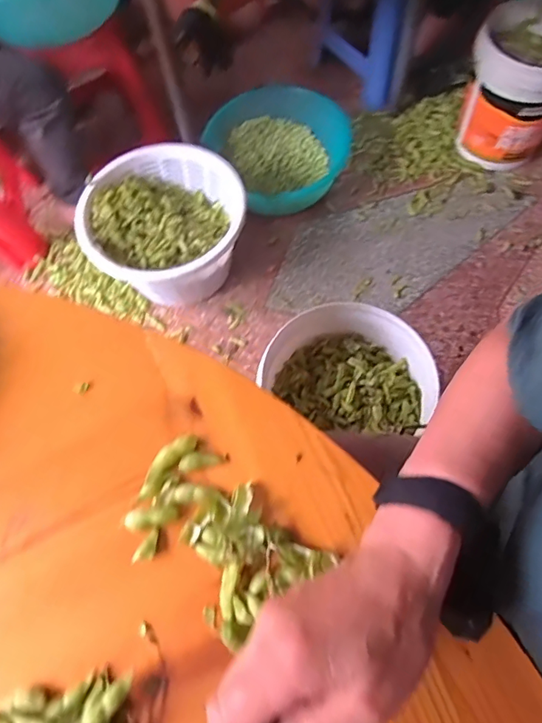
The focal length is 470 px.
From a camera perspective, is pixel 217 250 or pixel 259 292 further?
pixel 259 292

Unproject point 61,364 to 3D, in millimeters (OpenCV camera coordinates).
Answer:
(-176, 3, 399)

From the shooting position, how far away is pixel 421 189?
56.37 inches

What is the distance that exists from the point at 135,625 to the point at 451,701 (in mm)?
209

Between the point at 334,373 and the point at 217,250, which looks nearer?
the point at 334,373

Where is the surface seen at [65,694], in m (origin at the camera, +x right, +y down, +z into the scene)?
(-0.130, 0.211, 0.301)

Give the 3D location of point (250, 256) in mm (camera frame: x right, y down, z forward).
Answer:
(-58, -298, 1339)

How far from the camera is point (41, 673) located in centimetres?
30.9

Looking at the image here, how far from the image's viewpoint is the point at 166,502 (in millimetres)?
343

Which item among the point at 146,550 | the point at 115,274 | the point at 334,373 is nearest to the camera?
the point at 146,550

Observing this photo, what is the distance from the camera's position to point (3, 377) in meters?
0.398

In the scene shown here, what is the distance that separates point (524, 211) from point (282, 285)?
0.775 meters

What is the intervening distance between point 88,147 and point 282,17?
794 millimetres

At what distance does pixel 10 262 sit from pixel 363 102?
1.283m

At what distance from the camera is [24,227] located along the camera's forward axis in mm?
1296

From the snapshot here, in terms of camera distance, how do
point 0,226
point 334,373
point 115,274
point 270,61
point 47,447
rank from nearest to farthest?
point 47,447 < point 334,373 < point 115,274 < point 0,226 < point 270,61

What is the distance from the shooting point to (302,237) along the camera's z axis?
1.373m

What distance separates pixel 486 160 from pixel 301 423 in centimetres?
145.8

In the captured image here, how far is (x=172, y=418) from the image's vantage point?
376 mm

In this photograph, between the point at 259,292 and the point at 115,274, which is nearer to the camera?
the point at 115,274

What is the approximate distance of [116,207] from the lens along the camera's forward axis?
116.4 cm

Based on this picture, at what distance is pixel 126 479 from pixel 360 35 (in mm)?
1906

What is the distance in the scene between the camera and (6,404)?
391 mm
